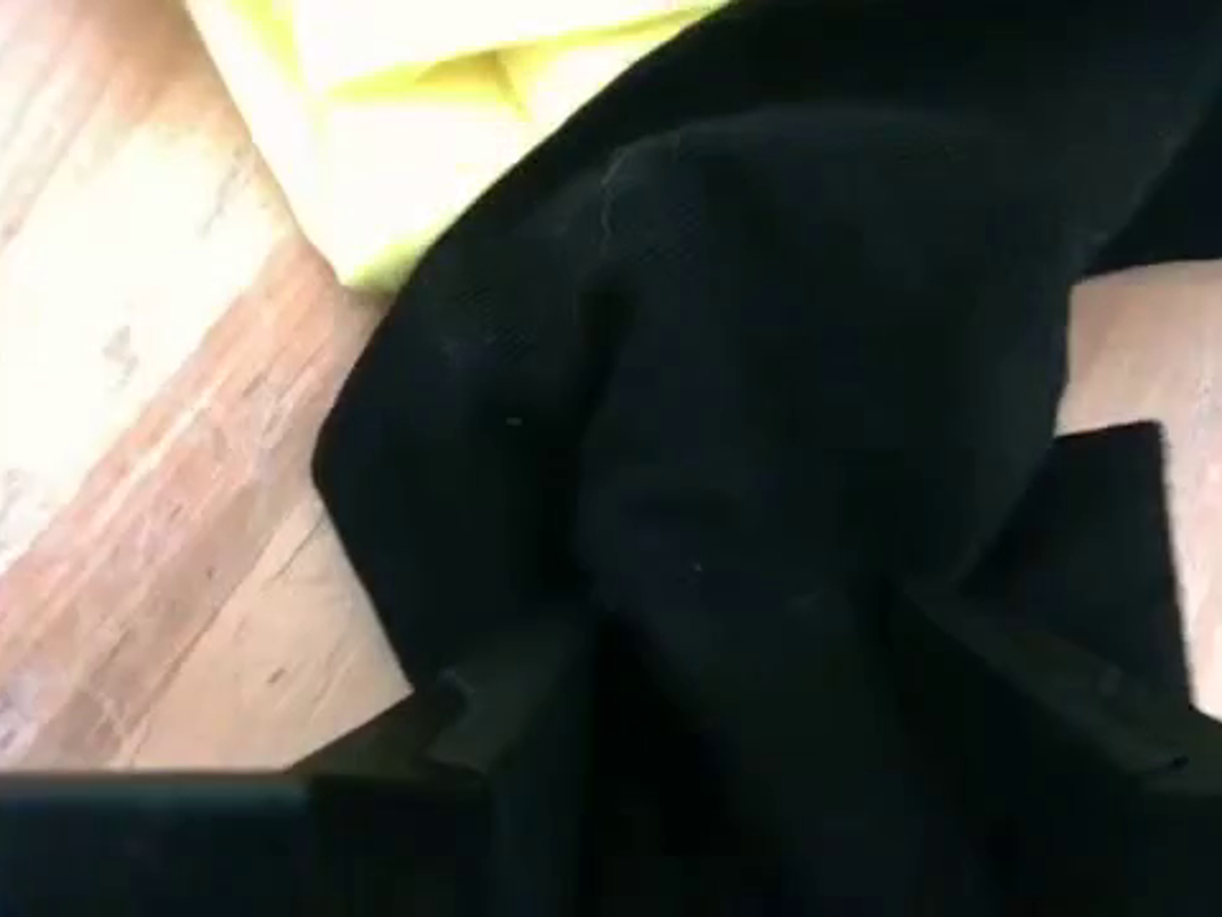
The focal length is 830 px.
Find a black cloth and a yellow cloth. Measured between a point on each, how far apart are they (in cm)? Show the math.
Black cloth: at (691, 421), depth ≈ 9.5 cm
Yellow cloth: at (395, 92), depth ≈ 10.3 cm
Difference in the image plane ≈ 5.6 cm
Depth difference = 10.3 - 9.5 = 0.8 cm
Distance = √(difference in the image plane² + depth difference²) = √(5.6² + 0.8²) = 5.7 cm
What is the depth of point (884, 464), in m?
0.099
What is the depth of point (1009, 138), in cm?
10.3
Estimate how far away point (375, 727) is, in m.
0.065
